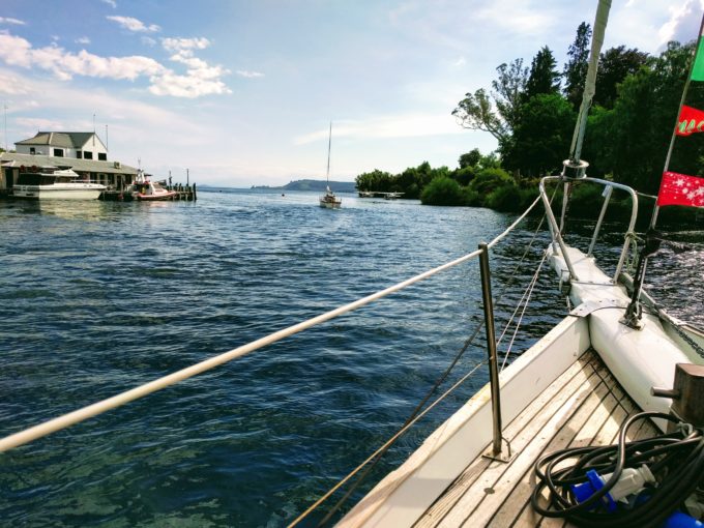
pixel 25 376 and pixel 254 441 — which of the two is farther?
pixel 25 376

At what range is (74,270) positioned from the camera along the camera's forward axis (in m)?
14.7

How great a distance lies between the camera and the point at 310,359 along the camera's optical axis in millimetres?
7785

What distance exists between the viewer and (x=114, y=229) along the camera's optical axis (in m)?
26.7

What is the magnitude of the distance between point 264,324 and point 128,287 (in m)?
5.51

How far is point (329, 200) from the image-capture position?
57.6m

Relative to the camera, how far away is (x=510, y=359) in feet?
26.5

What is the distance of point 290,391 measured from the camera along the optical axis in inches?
257

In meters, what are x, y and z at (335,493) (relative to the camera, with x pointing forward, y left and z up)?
(4.50, 0.16, -2.31)

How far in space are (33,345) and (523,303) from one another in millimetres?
11350

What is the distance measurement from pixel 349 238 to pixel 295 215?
2043cm

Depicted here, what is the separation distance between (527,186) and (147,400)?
56.2 m

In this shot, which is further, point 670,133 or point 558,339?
point 670,133

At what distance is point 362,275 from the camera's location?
50.7ft

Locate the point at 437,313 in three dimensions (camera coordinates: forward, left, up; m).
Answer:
(10.85, -2.07, -1.19)

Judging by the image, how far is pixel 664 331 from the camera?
4.31m

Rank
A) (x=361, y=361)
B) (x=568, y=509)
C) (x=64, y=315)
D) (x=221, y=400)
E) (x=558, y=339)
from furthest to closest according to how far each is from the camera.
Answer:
(x=64, y=315) > (x=361, y=361) > (x=221, y=400) > (x=558, y=339) > (x=568, y=509)

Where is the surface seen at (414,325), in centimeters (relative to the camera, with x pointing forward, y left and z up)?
(982, -138, -135)

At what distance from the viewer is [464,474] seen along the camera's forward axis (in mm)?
2648

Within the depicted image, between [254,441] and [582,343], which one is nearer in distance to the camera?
[582,343]

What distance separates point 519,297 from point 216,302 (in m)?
8.36

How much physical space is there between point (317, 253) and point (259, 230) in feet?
36.1

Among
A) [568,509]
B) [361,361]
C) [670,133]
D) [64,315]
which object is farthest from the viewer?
[670,133]
